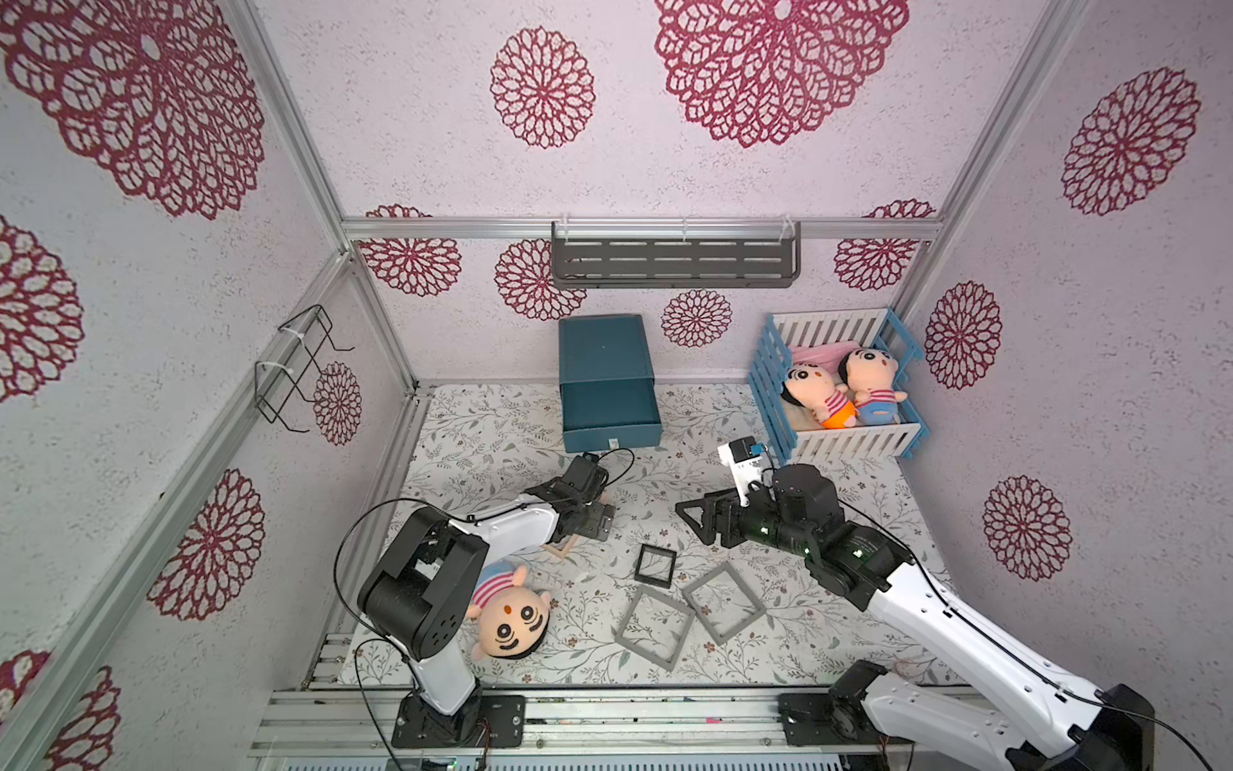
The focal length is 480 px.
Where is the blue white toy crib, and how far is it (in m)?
(825, 383), 1.038 m
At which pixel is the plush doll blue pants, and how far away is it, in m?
(870, 372), 1.045 m
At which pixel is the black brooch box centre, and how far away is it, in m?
(655, 565), 0.930 m
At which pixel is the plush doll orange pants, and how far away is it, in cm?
(810, 387), 104.9 cm
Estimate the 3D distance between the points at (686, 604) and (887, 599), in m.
0.435
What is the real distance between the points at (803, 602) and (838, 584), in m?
0.393
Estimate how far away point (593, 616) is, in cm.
86.7
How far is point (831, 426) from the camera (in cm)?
103.9
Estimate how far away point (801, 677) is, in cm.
80.3
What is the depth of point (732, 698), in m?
0.789
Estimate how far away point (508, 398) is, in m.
1.208
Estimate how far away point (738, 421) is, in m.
1.169
